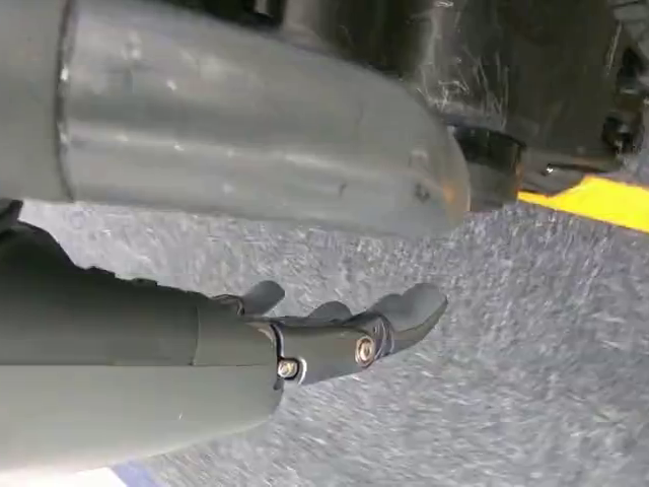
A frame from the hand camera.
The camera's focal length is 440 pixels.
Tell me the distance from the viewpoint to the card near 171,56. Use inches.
not in the image
In this picture, how far from the camera is point 622,428 in inches?
~26.3 inches
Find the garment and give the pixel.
not in frame
What's the camera's distance to point 214,245 in inches?
~42.7 inches
Give a pixel on the grey carpet, and its distance along the optical axis in inches.
555,365, 27.9 inches
